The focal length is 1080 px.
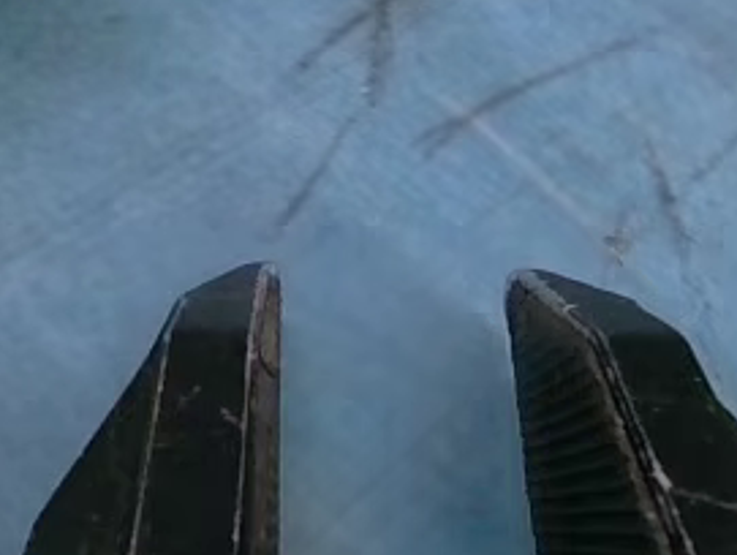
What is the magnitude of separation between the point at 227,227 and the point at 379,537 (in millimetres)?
36

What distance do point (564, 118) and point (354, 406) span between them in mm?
54

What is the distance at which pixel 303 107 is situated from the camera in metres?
0.126

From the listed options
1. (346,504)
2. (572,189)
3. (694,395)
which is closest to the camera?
(694,395)

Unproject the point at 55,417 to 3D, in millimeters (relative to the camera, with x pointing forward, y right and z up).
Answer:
(95, -28, -13)

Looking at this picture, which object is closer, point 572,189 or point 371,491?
point 371,491

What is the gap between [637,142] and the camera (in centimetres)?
14.1

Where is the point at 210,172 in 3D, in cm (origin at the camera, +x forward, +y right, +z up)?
(11.6, -1.7, 1.2)

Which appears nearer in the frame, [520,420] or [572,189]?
[520,420]

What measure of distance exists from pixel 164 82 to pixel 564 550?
0.068 metres

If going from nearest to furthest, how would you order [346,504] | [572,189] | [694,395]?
[694,395]
[346,504]
[572,189]

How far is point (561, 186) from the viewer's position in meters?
0.132

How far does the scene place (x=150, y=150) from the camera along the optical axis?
115 millimetres

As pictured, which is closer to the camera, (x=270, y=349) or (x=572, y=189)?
(x=270, y=349)

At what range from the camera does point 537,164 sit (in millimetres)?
133

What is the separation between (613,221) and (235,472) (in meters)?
0.077

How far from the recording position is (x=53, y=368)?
9.8 centimetres

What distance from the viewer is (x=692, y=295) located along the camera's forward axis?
129 mm

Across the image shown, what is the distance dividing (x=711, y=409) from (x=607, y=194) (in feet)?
0.205

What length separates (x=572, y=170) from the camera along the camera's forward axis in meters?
0.135

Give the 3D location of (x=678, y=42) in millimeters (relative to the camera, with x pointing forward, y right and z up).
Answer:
(157, 45, 34)

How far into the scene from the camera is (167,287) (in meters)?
0.106
